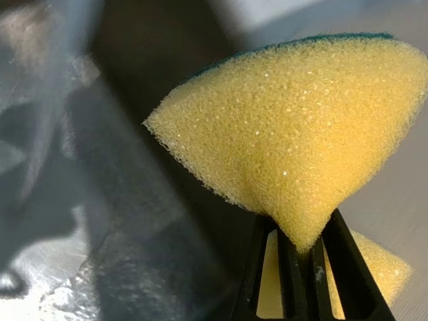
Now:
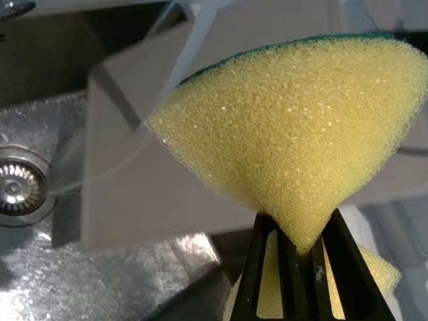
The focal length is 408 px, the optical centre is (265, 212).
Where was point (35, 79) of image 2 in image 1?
out of view
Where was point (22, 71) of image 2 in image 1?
out of view
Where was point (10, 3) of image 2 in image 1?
out of view
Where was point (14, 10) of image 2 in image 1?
out of view
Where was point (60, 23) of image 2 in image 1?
out of view
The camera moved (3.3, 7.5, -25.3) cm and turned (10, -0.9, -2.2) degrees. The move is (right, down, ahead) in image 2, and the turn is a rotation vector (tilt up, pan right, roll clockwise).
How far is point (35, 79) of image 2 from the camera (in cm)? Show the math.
In image 1: out of view, so can't triangulate
Estimated depth ≈ 54.3 cm
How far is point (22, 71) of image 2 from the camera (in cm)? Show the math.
In image 1: out of view, so can't triangulate
Estimated depth ≈ 51.0 cm
